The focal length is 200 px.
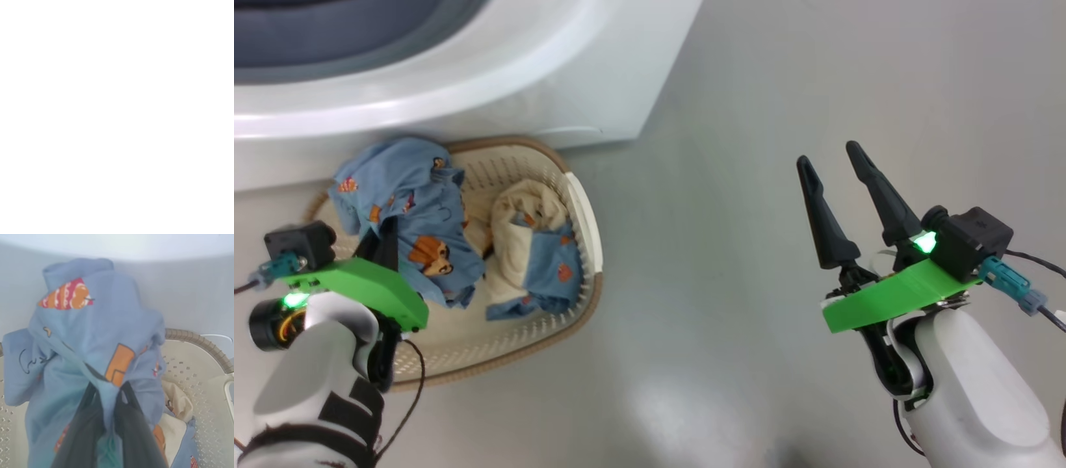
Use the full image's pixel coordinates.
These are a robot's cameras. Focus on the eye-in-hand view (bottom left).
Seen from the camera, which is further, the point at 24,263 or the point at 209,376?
the point at 209,376

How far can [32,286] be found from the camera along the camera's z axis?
16.8 cm

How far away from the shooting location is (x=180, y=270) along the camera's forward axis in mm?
158

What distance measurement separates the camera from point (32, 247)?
0.429 feet

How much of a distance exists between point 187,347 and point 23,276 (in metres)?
0.194

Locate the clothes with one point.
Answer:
[94, 321]

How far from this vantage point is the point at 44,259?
0.462ft

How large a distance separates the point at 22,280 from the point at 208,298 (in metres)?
0.168

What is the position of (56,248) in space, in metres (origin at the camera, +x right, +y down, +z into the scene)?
(-0.040, -0.067, 0.133)

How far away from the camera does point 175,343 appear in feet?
0.826

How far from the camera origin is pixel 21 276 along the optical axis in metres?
0.156

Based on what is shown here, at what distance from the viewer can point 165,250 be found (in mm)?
140

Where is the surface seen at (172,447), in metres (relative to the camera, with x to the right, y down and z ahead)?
(0.062, 0.109, 0.226)

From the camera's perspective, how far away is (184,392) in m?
0.280

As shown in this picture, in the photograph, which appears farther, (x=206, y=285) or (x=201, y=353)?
(x=201, y=353)

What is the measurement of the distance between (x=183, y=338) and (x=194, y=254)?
0.367 feet

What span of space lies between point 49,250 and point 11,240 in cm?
2.4

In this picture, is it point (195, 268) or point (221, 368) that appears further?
point (221, 368)
